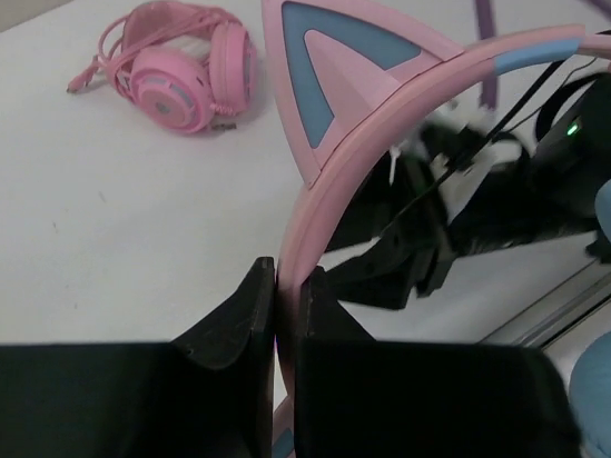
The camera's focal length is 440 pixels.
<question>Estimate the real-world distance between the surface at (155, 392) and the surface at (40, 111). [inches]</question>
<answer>26.0 inches</answer>
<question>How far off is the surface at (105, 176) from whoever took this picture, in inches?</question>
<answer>21.5 inches</answer>
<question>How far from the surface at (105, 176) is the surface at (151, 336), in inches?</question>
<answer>8.3 inches</answer>
